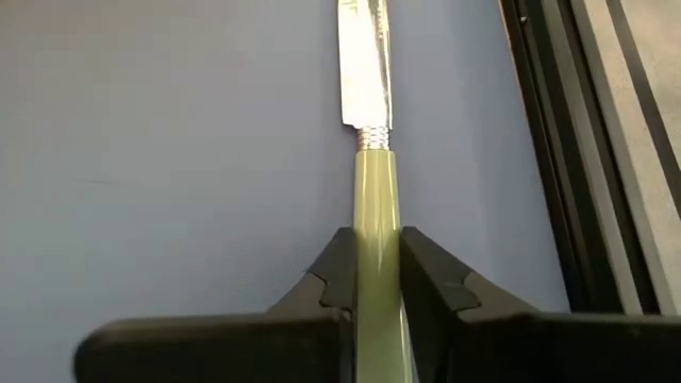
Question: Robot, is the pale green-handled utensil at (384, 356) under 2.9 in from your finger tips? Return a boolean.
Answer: True

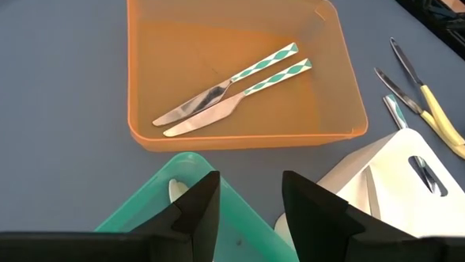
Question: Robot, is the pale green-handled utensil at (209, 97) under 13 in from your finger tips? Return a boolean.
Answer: True

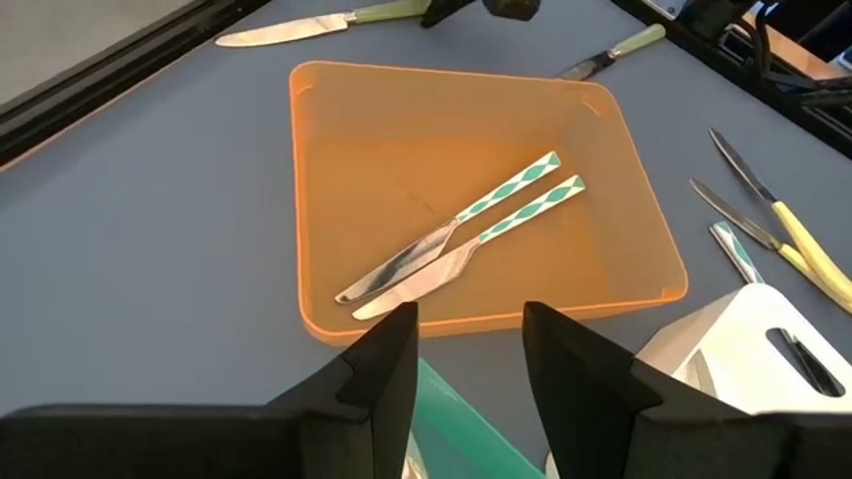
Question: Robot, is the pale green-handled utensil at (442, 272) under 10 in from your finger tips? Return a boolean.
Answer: True

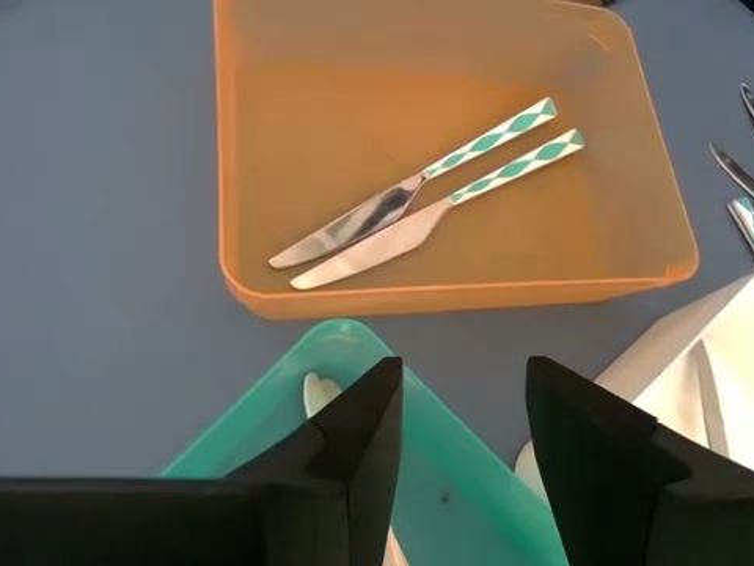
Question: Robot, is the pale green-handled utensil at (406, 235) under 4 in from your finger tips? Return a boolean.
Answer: False

